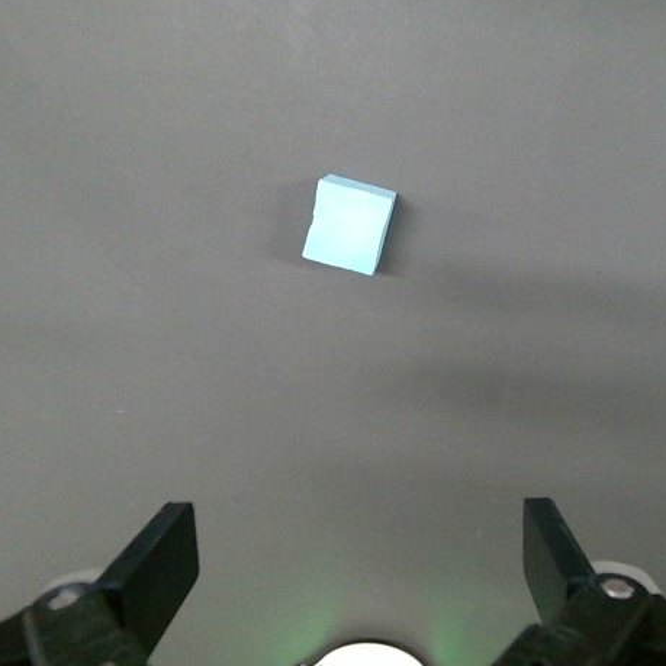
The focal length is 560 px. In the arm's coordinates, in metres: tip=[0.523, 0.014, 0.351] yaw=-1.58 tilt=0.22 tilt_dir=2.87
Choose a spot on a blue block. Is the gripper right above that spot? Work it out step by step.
Blue block: at (353, 209)
Where the gripper would land: (408, 275)
Offset right in the picture: about -0.038 m
Offset up in the picture: about 0.065 m
Picture right, in the arm's axes = (cos(yaw), sin(yaw)) = (cos(-1.58), sin(-1.58)) = (-0.009, -1.000)
Picture up, in the arm's axes = (-sin(yaw), cos(yaw)) = (1.000, -0.009)
Move = offset right * picture right + offset up * picture up = -0.038 * (-0.009, -1.000) + 0.065 * (1.000, -0.009) = (0.065, 0.037) m
New position = tip + move = (0.523, 0.014) + (0.065, 0.037) = (0.588, 0.051) m
Length of the move = sqrt(0.065^2 + 0.037^2) = 0.075 m
Lined up (within 0.02 m)? 0.075 >= 0.02, so no
